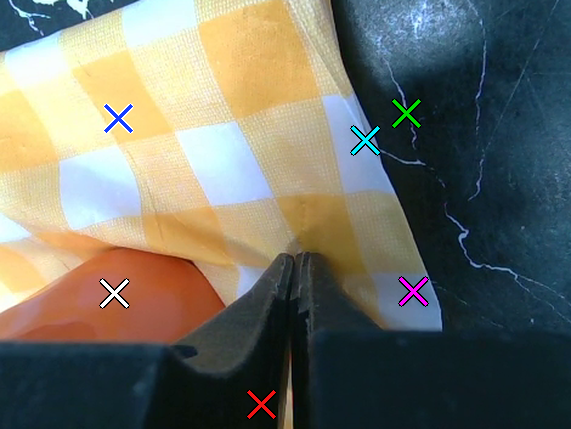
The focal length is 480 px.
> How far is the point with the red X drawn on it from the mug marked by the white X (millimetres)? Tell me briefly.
The distance is about 90 mm.
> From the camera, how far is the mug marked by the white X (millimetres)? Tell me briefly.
I'd say 149 mm.
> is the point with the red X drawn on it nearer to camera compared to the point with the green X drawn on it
Yep.
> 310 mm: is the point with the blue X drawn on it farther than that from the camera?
Nope.
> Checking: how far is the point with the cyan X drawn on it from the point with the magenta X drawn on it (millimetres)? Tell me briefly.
Estimated: 48 mm.
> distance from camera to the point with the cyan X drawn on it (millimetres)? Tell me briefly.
Depth: 123 mm.
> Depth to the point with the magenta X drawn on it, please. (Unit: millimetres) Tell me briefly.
It's roughly 138 mm from the lens.
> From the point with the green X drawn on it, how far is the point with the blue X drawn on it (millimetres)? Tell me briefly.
Close to 87 mm.
